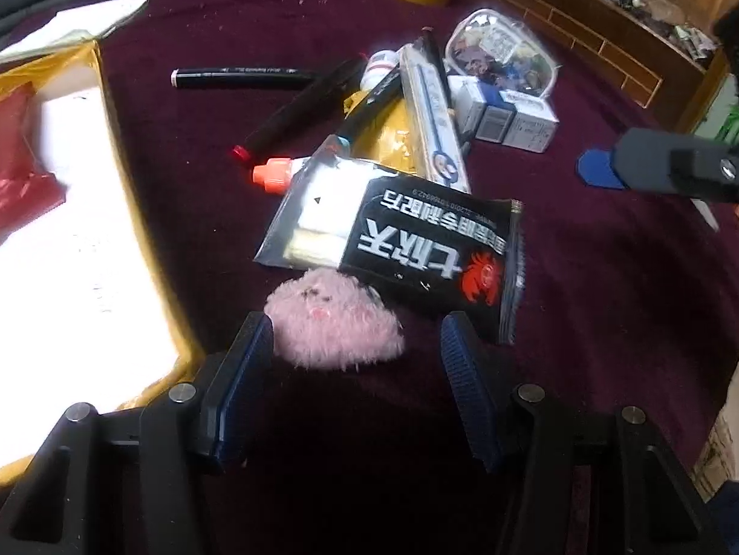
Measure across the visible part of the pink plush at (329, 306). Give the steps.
Actual span: about 4.1 cm
Opposite edges: (321, 268), (343, 369)
Apparent span = sqrt((343 - 321)^2 + (369 - 268)^2) = 103 px
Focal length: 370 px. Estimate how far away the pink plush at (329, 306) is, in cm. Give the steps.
Depth = focal length * actual span / apparent span = 370 * 4.1 / 103 = 14.7 cm
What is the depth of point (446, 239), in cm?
15.6
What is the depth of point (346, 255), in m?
0.155
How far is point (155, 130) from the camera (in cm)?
23.2
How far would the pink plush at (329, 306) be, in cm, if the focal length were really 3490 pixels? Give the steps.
Depth = focal length * actual span / apparent span = 3490 * 4.1 / 103 = 138.9 cm
